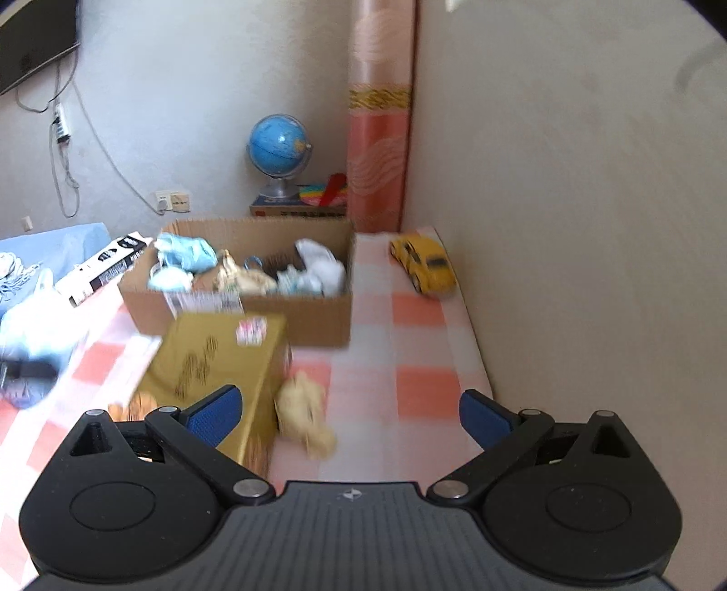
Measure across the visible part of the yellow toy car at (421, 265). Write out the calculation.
Actual size ≈ 5.1 cm
Endpoints: (408, 274), (444, 250)
Size in pixels = sqrt((444 - 408)^2 + (274 - 250)^2) = 43 px
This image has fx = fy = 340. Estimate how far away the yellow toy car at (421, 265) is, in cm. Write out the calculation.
Distance = focal length * actual size / size in pixels = 340 * 5.1 / 43 = 40.3 cm
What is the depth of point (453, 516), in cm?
4.8
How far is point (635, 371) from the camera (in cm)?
11.4
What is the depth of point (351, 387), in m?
0.275
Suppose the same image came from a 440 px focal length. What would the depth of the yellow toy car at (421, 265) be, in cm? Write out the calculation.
Distance = focal length * actual size / size in pixels = 440 * 5.1 / 43 = 52.2 cm
